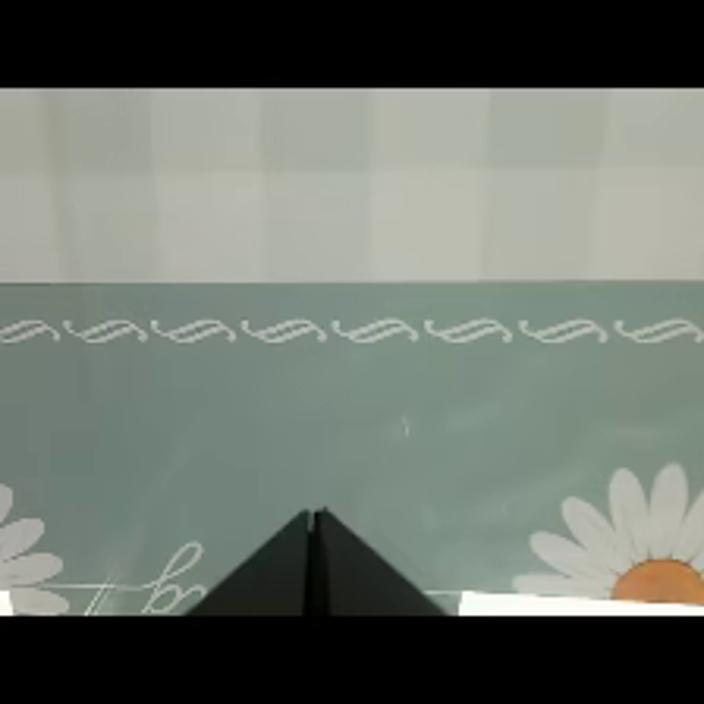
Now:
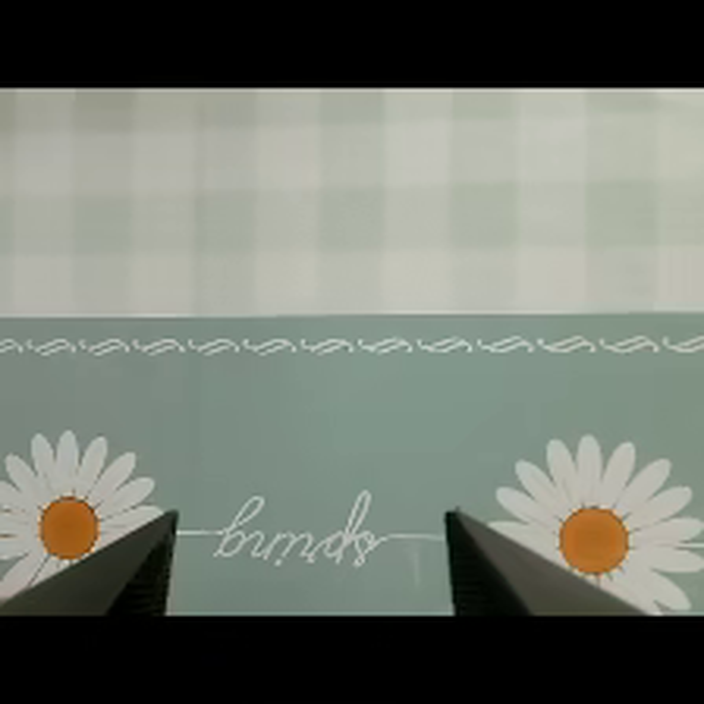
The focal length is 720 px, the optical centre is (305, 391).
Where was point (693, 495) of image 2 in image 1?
out of view
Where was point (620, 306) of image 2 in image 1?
out of view
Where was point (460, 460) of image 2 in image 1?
[481, 496]
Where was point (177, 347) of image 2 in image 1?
[48, 331]
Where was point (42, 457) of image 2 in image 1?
out of view
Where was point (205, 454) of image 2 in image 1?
[113, 486]
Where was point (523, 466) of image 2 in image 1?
[571, 505]
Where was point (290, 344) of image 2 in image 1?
[226, 328]
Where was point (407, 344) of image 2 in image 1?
[408, 328]
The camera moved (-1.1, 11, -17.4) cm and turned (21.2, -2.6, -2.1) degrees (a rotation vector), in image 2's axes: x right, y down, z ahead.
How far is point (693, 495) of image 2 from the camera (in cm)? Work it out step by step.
Same point in image 1: out of view, so can't triangulate
Depth ≈ 41.4 cm
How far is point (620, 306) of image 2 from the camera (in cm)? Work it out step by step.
Same point in image 1: out of view, so can't triangulate
Depth ≈ 42.9 cm
